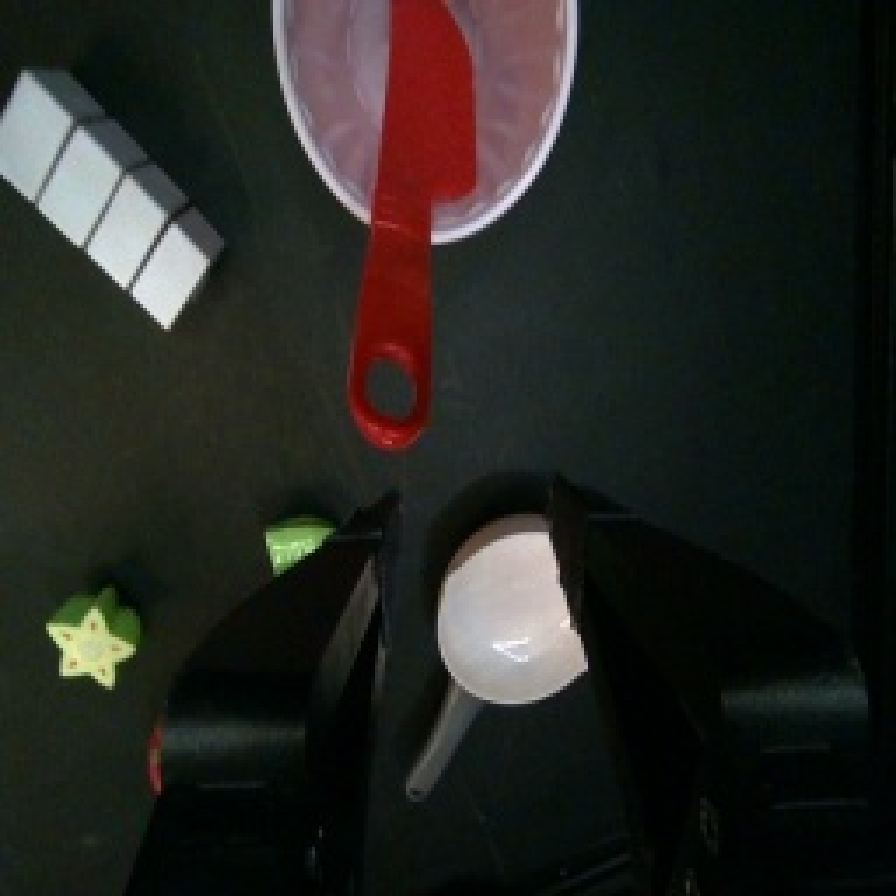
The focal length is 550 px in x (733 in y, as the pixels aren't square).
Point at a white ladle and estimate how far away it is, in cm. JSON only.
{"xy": [509, 603], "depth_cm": 42.3}
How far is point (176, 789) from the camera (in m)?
0.070
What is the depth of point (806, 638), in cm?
7.4
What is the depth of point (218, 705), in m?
0.070
